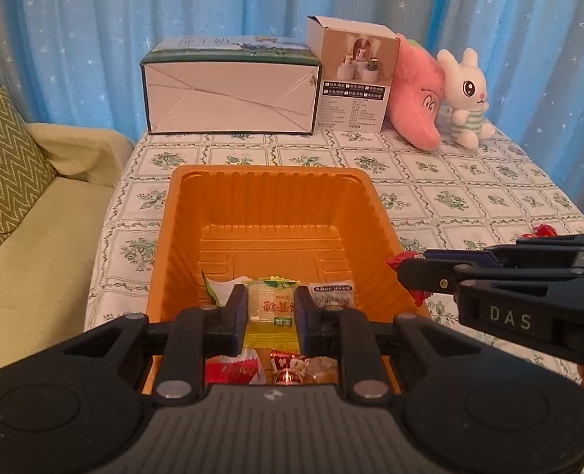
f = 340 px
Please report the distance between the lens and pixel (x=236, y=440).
~4.9 centimeters
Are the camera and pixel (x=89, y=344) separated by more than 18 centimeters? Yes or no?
No
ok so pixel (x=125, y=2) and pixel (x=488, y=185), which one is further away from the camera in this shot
Pixel (x=125, y=2)
